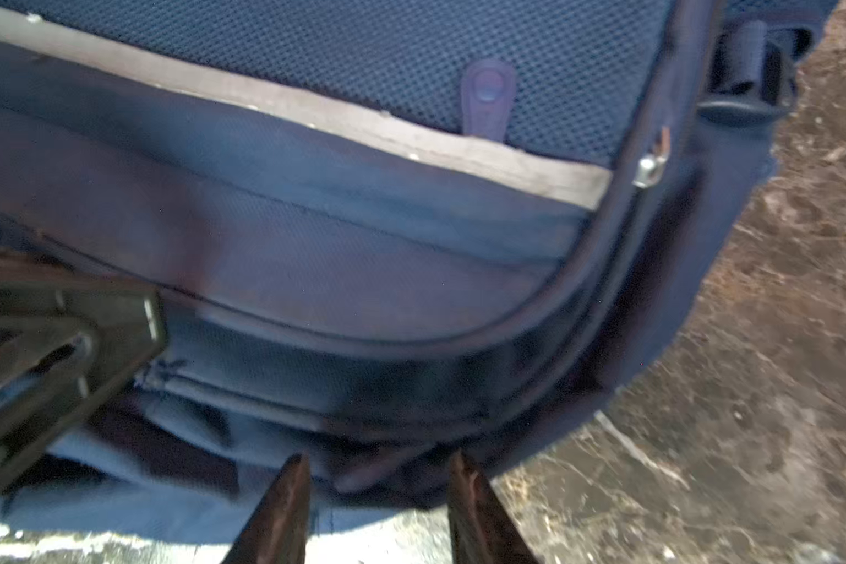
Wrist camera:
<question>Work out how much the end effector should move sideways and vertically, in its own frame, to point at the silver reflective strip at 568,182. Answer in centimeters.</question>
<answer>Right: 4.7 cm and up: 6.3 cm.</answer>
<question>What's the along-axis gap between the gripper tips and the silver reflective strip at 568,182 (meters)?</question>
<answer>0.027 m.</answer>
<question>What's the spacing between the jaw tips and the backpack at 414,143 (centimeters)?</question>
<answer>7.8 cm.</answer>
